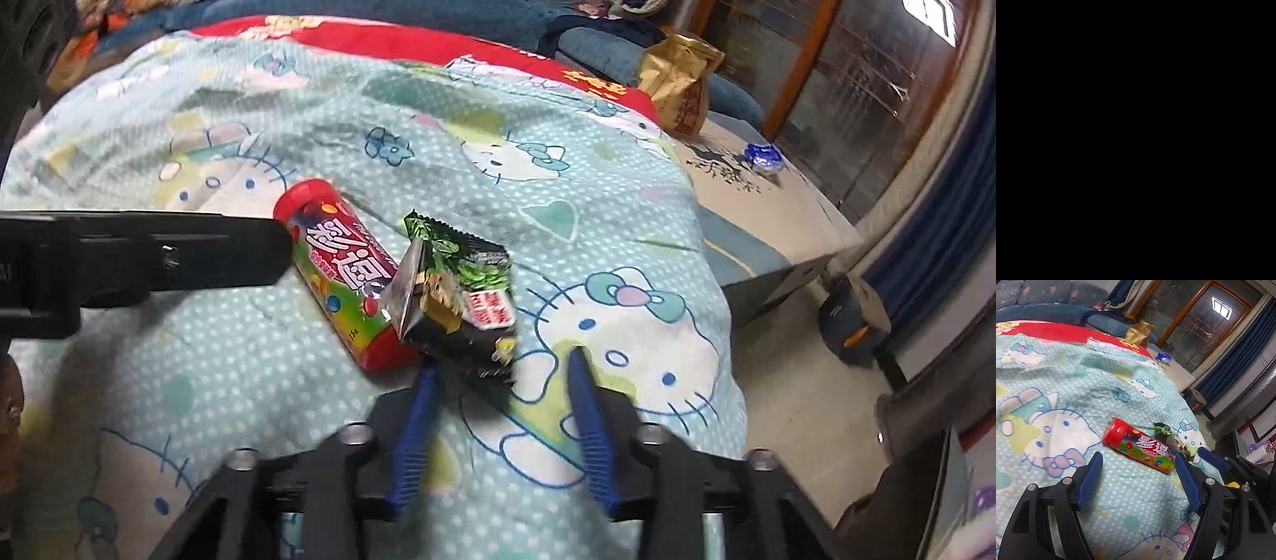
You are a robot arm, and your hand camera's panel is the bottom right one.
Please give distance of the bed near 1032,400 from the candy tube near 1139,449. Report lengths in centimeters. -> 13.9 cm
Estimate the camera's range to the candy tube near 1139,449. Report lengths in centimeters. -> 14.2 cm
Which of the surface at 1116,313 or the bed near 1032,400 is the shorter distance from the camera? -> the bed near 1032,400
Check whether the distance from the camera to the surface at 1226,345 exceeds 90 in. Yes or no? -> no
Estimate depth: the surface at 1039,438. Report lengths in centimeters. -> 10.5 cm
